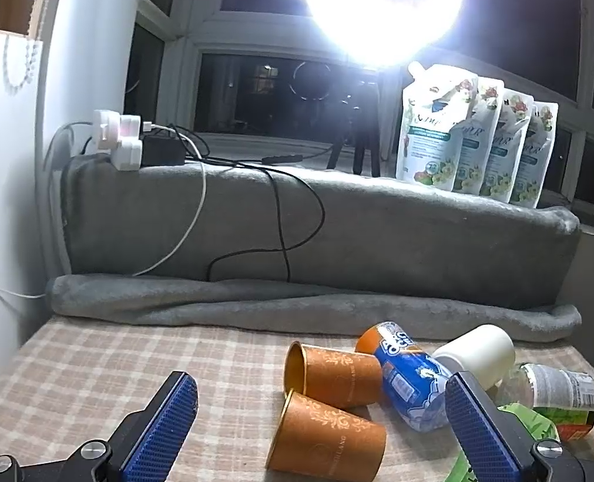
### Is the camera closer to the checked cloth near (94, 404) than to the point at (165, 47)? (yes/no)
yes

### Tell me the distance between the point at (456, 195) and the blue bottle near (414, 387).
about 31.3 cm

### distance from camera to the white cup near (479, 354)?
about 33.5 cm

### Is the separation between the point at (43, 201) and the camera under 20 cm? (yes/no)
no

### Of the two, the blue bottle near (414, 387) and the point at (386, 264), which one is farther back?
the point at (386, 264)

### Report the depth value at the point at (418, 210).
about 47.2 cm

